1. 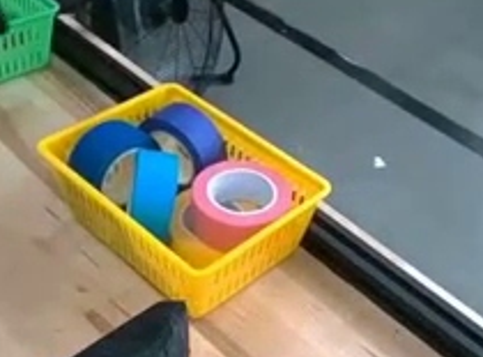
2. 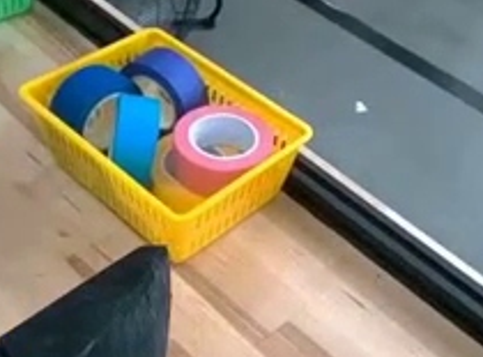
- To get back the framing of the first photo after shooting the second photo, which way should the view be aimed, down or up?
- up
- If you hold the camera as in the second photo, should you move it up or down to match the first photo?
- up
